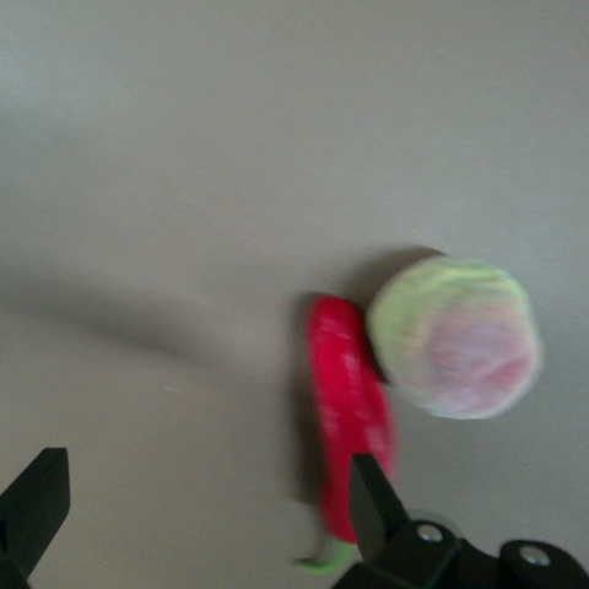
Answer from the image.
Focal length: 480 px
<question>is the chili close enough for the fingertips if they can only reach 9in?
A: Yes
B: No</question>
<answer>A</answer>
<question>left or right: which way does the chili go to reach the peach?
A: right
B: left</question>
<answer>A</answer>
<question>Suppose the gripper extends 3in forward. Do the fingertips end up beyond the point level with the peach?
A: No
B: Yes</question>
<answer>B</answer>
